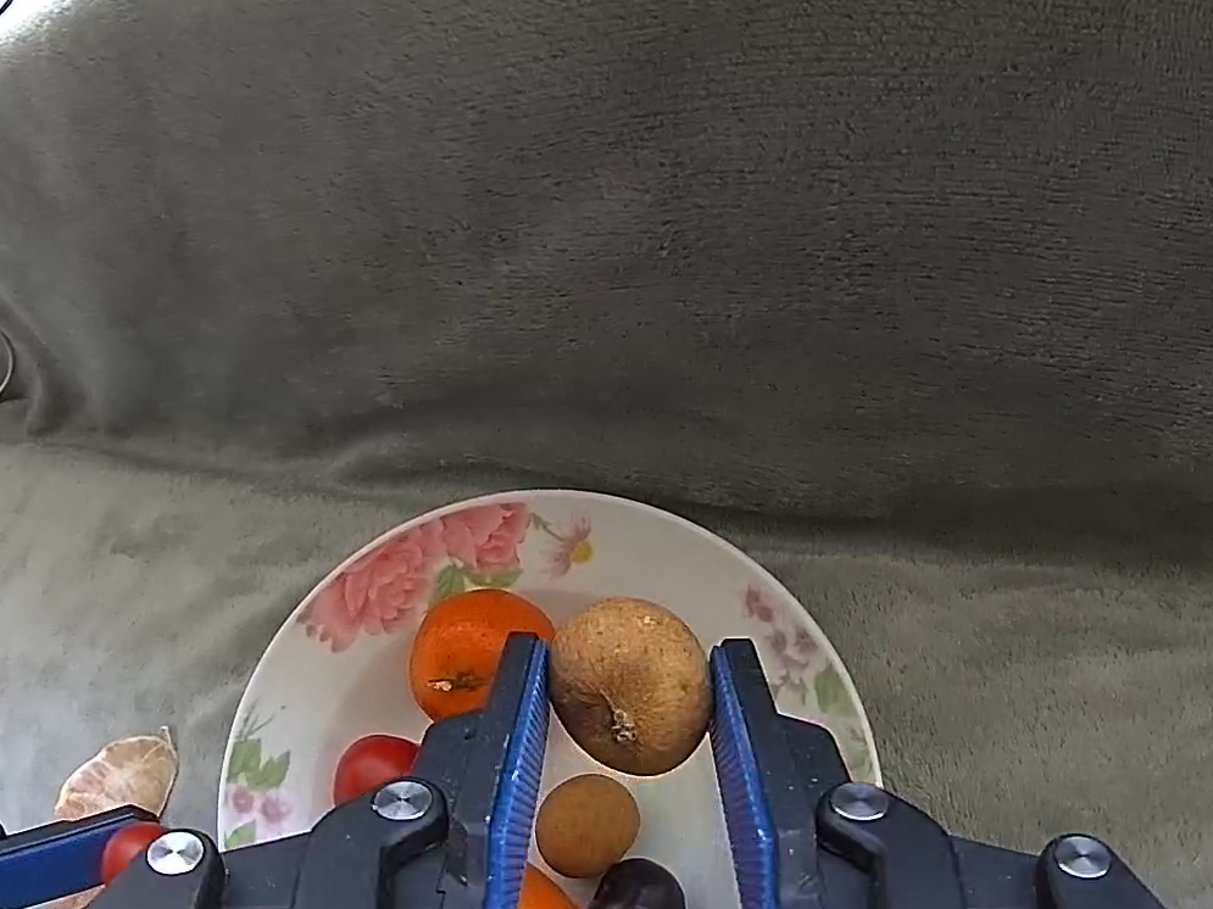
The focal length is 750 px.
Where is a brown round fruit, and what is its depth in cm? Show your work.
Location: (626, 664)
Edge pixels: (630, 598), (630, 774)
Size in pixels = 774 - 598 = 176 px
True size ≈ 2.8 cm
Distance = focal length * true size / size in pixels = 750 * 2.8 / 176 = 11.9 cm
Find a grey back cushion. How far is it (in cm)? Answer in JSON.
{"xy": [774, 109], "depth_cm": 11.7}
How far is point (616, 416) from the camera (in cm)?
21.3
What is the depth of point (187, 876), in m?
0.060
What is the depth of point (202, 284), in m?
0.211
